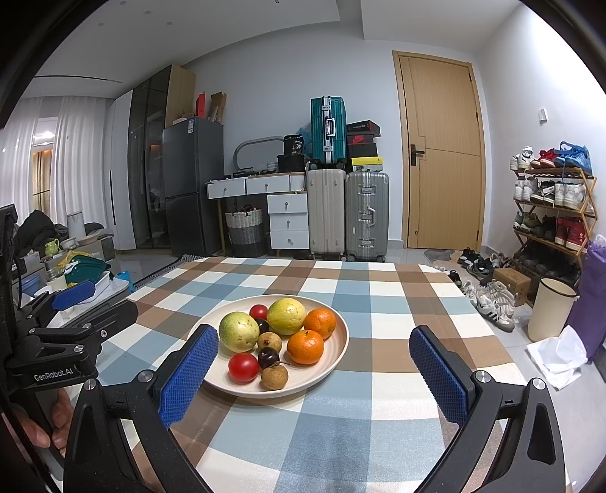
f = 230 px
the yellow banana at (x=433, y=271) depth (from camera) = Can't see any yellow banana
